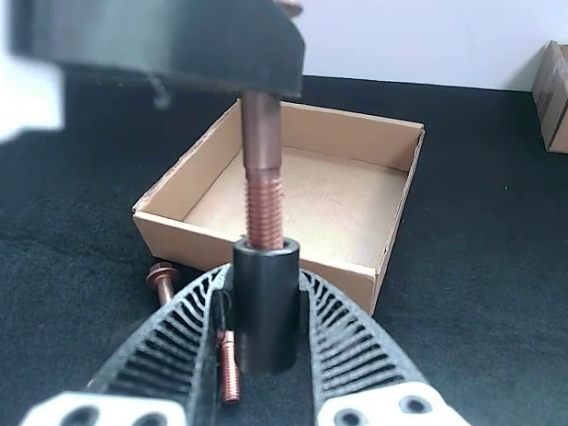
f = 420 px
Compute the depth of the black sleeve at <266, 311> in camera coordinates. 11.5 centimeters
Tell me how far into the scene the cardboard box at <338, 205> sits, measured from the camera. 31.8 centimeters
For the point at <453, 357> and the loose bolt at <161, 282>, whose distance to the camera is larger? The loose bolt at <161, 282>
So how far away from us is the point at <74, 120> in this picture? 44.7 centimeters
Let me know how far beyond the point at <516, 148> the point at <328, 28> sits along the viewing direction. 7.1 centimeters
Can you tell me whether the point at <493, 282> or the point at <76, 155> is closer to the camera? The point at <493, 282>
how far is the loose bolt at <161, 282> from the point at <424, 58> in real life 33.9 centimeters
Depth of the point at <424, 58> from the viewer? 42.6 centimeters
